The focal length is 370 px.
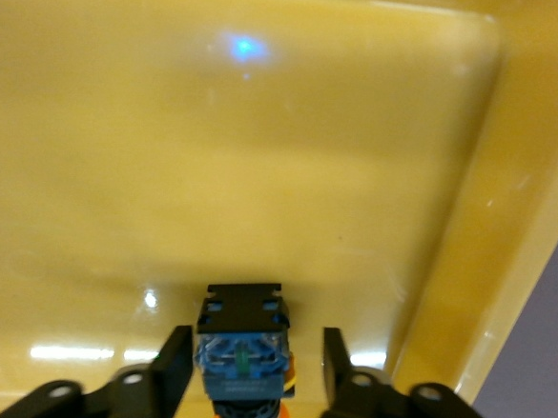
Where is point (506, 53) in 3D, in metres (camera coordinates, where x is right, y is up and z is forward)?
(0.075, 0.051, 0.120)

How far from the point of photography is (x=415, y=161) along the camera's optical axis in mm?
139

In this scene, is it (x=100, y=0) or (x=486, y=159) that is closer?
(x=100, y=0)

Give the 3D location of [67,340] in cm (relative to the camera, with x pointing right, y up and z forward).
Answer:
(-9.9, -6.1, 17.1)

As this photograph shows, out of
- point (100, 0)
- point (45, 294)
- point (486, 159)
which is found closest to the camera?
point (100, 0)

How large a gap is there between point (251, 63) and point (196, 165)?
4.1 centimetres

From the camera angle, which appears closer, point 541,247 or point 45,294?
point 541,247

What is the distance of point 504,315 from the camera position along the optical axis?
142 mm

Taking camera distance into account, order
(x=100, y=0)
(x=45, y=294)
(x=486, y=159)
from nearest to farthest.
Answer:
(x=100, y=0)
(x=486, y=159)
(x=45, y=294)

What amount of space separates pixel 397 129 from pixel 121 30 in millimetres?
97

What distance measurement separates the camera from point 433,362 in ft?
0.552

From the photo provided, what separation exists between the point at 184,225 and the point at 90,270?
47mm

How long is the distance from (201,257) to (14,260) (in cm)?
7.6

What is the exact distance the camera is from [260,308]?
5.85 inches

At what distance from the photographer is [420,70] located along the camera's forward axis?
0.124m

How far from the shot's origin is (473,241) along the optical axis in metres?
0.144

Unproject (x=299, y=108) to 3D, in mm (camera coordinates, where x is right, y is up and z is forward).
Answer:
(7, 35, 128)

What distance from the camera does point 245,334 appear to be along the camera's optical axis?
137mm

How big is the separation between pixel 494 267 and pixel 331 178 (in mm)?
70

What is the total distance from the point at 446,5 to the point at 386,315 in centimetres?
12.9

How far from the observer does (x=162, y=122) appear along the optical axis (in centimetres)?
12.8

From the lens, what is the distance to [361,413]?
0.096m

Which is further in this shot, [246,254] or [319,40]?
[246,254]
